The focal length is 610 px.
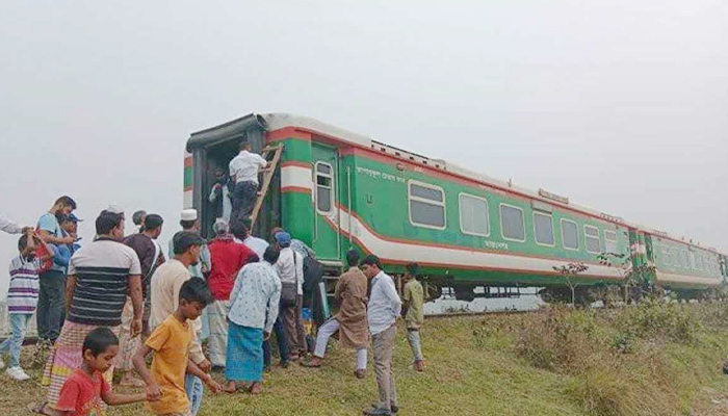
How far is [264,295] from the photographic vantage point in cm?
565

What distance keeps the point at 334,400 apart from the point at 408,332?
76.5 inches

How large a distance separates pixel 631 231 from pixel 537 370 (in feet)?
40.2

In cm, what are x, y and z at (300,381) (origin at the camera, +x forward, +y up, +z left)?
(613, -173, 64)

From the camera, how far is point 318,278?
23.5ft

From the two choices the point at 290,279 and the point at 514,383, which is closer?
the point at 290,279

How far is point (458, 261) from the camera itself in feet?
36.1

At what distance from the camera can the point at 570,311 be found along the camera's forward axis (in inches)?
434

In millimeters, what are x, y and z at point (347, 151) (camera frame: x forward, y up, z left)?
(8906, 822, 234)

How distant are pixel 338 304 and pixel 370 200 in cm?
233

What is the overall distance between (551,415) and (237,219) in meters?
4.22

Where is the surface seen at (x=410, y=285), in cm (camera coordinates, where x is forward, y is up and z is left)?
(791, -100, -60)

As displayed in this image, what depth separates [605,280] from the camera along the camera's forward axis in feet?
56.0

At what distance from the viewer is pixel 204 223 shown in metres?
8.80

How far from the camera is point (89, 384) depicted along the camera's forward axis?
308cm

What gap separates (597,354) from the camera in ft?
30.4

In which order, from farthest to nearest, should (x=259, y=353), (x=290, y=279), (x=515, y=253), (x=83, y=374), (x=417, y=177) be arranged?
1. (x=515, y=253)
2. (x=417, y=177)
3. (x=290, y=279)
4. (x=259, y=353)
5. (x=83, y=374)

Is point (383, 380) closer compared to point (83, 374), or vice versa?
point (83, 374)

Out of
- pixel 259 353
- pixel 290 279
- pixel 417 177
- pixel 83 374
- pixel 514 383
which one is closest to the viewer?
pixel 83 374

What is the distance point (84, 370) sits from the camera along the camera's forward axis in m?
3.12

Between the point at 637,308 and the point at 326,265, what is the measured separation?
8049 mm

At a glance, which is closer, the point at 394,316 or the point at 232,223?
the point at 394,316

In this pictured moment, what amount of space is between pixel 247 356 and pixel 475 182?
741 cm
